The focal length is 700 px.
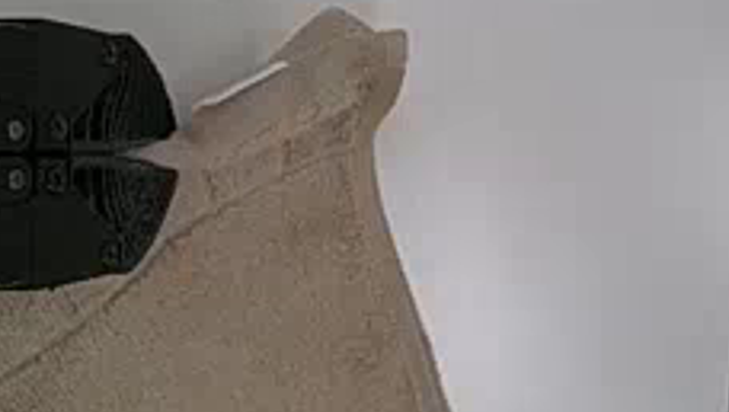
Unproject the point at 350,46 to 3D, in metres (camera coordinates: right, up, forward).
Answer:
(-0.005, 0.058, 0.247)

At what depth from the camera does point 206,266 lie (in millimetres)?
251

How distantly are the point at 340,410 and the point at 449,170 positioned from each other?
113 mm

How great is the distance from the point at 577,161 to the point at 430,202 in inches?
3.74

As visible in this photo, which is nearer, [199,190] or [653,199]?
[199,190]

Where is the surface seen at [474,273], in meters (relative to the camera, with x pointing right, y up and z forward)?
(0.054, -0.032, 0.336)

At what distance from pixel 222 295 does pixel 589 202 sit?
0.208 m

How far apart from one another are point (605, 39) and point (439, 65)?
107mm

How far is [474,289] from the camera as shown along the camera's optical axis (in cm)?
33.9

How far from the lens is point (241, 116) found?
239 millimetres

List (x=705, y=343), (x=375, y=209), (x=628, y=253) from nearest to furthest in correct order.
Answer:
(x=375, y=209), (x=628, y=253), (x=705, y=343)

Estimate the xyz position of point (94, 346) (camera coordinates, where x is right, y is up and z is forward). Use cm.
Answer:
(-8.8, -4.5, 23.6)

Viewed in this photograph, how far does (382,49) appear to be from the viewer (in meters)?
0.253

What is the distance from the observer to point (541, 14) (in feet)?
1.038

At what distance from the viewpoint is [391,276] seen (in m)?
0.294

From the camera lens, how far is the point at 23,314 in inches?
8.77

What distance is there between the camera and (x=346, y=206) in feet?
0.898

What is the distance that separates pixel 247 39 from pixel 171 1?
0.030 metres

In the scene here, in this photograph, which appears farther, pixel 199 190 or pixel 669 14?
pixel 669 14

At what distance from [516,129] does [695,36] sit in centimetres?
14.3

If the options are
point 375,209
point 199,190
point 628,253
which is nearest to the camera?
point 199,190

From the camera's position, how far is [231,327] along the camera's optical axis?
260 millimetres

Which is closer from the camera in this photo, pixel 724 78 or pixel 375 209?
pixel 375 209
